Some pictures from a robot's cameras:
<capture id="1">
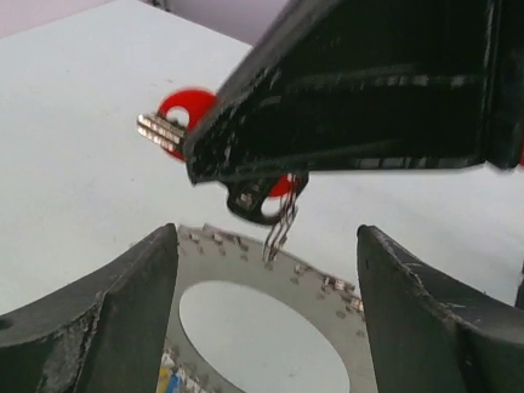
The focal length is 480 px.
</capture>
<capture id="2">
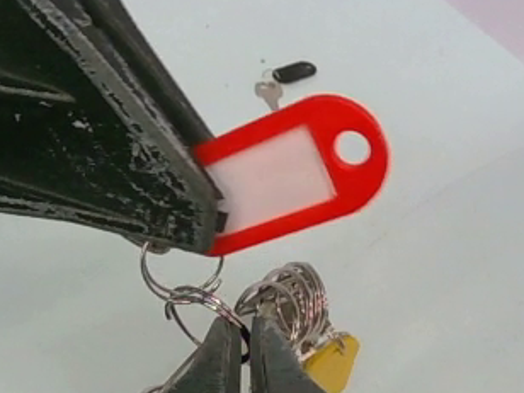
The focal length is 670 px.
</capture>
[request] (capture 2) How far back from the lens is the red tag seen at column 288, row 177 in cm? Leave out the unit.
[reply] 12.4
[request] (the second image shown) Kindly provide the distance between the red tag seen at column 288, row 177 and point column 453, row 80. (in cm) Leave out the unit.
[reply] 59.9
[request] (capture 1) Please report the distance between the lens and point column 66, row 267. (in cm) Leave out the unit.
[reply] 38.6
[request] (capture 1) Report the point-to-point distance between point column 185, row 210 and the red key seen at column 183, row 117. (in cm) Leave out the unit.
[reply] 32.2
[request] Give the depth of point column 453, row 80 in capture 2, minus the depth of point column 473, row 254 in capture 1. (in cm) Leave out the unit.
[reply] 22.3
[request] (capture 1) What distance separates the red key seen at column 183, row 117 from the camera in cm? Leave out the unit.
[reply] 13.5
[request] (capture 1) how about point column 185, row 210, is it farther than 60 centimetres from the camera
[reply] nope
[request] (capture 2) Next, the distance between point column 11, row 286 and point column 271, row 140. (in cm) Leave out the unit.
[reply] 36.7
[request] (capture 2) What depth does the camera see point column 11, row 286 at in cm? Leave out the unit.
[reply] 44.1
